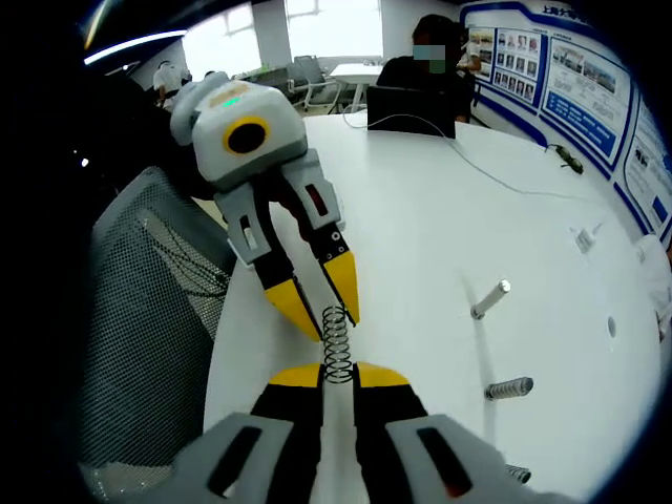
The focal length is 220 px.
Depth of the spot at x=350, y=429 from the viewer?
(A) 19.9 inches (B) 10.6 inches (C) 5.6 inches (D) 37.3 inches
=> (C)
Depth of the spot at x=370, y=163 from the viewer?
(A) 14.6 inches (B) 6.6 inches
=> (A)
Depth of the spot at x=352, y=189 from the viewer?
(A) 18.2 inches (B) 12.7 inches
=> (B)
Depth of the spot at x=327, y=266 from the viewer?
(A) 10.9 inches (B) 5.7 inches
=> (B)
